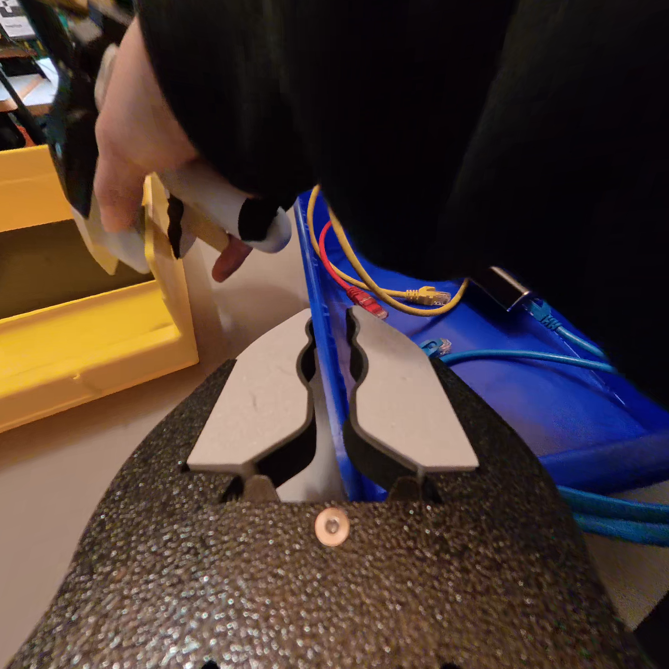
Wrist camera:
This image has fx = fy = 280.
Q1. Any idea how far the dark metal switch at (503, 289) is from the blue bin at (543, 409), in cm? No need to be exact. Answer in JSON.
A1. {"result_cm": 9}

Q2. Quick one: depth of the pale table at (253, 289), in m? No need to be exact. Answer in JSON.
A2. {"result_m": 0.29}

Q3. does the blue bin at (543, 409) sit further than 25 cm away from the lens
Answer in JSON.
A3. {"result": false}

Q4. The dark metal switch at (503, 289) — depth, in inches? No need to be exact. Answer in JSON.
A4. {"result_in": 9}

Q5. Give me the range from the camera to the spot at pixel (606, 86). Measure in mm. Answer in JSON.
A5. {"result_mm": 40}

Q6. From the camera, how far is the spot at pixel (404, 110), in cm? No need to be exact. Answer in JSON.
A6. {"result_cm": 5}

